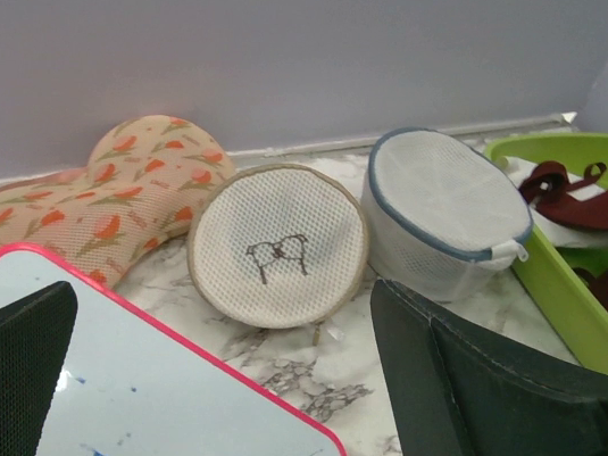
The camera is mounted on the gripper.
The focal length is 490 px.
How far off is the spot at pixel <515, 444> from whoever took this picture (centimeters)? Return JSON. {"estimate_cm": 7.8}
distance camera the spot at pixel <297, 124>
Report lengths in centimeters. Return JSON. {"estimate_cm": 68.2}
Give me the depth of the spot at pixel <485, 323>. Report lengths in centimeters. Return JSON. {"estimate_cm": 53.4}
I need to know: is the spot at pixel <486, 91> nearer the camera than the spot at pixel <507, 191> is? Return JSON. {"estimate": false}
